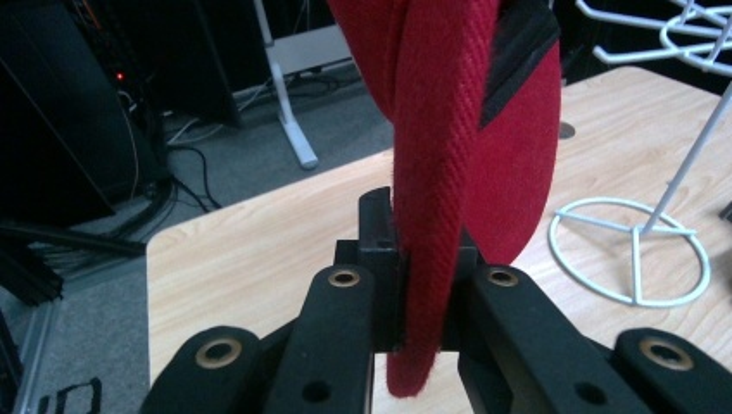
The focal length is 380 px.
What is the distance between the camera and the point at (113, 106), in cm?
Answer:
It's about 121.6 centimetres away.
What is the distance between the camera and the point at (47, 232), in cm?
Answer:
It's about 108.1 centimetres away.
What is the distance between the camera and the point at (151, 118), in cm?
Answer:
It's about 159.6 centimetres away.
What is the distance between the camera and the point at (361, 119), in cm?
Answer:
It's about 174.1 centimetres away.
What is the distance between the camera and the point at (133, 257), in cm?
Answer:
It's about 125.0 centimetres away.
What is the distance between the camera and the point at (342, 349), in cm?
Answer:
It's about 5.7 centimetres away.
